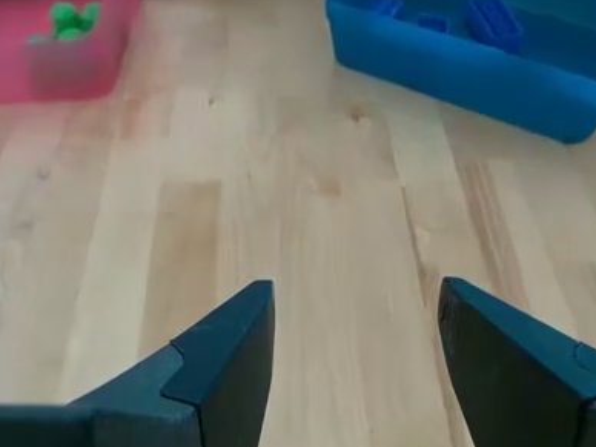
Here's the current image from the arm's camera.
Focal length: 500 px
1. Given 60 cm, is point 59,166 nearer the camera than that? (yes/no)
Yes
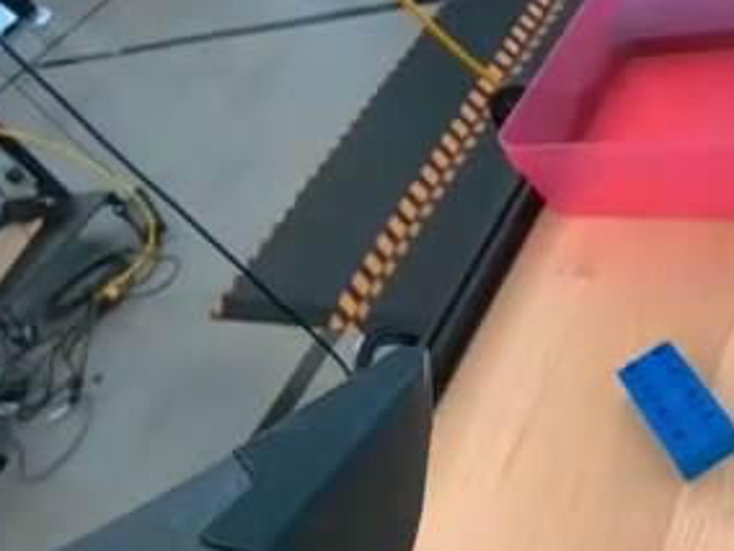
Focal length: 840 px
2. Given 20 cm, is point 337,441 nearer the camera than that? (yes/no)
Yes
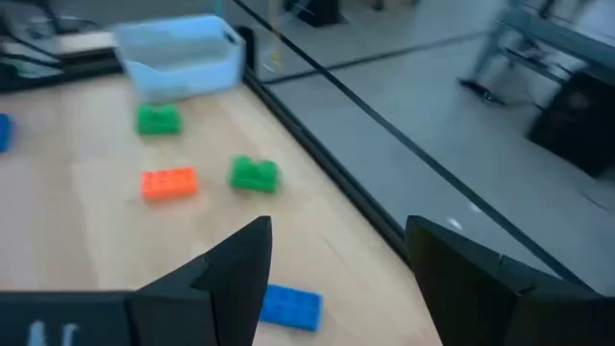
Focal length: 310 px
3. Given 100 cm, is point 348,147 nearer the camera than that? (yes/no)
No
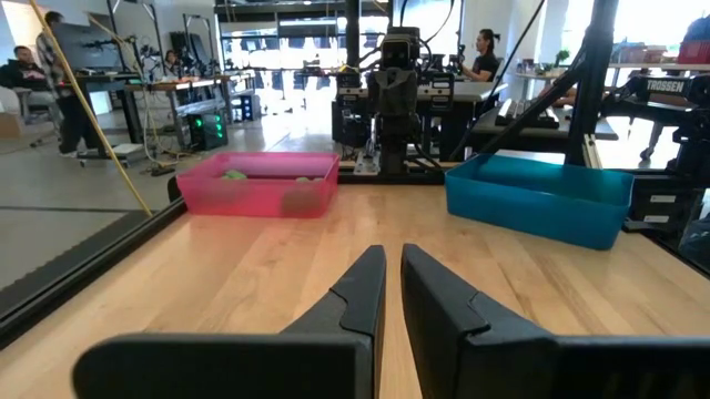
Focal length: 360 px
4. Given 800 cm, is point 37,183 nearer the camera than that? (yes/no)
Yes
